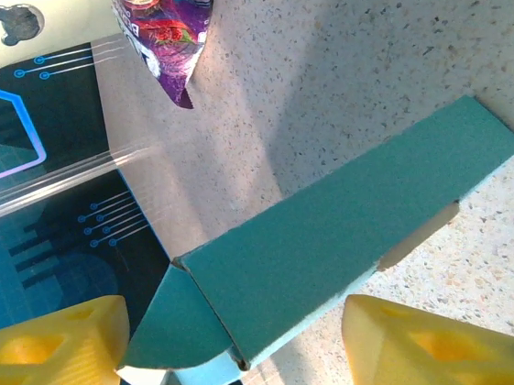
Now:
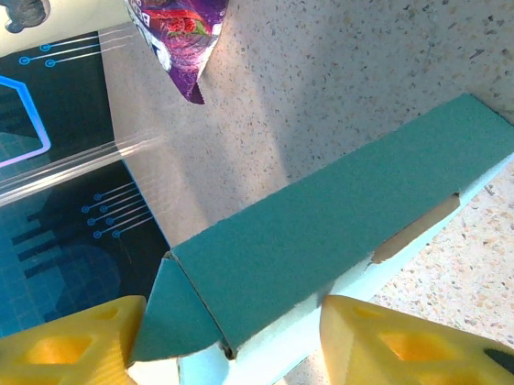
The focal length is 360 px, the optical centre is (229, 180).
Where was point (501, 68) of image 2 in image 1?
[449, 62]
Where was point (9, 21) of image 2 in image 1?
[5, 35]
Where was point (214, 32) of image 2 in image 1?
[200, 40]
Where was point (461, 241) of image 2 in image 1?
hidden
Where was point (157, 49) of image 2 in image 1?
[146, 57]
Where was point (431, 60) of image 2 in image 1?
[391, 58]
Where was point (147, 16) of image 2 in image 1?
[136, 27]
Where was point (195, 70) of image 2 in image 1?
[183, 76]
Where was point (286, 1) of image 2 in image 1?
[263, 9]
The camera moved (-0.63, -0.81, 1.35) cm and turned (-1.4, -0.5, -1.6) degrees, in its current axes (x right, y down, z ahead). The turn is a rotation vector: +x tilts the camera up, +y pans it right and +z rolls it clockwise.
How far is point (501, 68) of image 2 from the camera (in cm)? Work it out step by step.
Match in image 1: (449, 62)
Lens distortion: small
With the camera's turn undone = (449, 62) rotated by (1.4, 0.5, 1.6) degrees = (459, 58)
Parallax in x = 459 − 501 = -42 px
Pixels from centre = 459 − 229 = 230 px
Depth = (focal length × move right − pixels from centre × move ahead) / parallax = (360 × (-0.63) − 230 × 1.35) / (-42) = (-226.8 − 310.5) / (-42) = -537.3 / (-42) = 12.8 cm
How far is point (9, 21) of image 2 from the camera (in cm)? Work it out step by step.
Match in image 1: (5, 35)
Lens distortion: small
With the camera's turn undone = (5, 35) rotated by (1.4, 0.5, 1.6) degrees = (11, 19)
Parallax in x = 11 − 9 = 2 px, too small to triangulate
Estimated depth ≈ 30.9 cm
